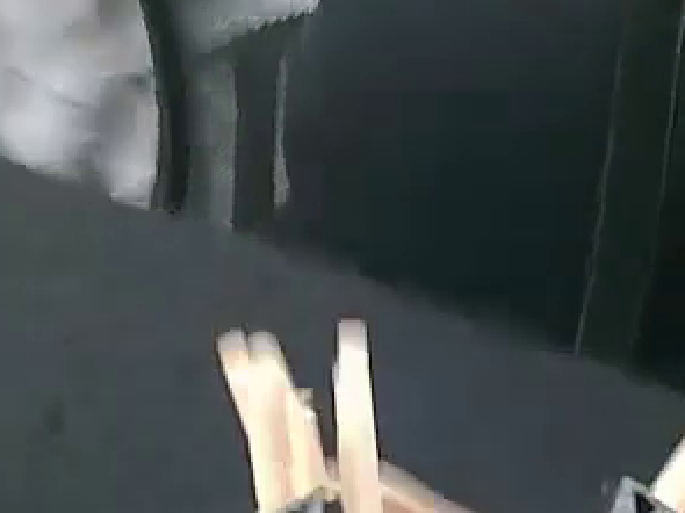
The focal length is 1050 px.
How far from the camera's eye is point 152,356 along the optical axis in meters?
0.424

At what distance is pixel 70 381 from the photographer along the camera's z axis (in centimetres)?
41.4

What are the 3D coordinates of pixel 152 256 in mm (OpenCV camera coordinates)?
(-84, 0, 474)

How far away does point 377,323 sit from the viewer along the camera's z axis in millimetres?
435

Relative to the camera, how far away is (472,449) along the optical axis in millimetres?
380

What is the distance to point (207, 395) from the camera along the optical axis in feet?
1.333

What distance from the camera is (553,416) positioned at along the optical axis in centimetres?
39.1

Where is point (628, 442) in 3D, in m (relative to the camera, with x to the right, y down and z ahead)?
(0.106, 0.069, 0.381)

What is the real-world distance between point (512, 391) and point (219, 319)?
125mm

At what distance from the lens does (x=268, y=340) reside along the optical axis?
0.425m

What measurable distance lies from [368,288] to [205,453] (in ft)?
0.359

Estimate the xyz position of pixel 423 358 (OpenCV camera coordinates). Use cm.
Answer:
(3.2, 4.1, 41.8)

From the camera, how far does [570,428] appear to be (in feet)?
1.269

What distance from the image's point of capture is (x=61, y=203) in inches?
19.94
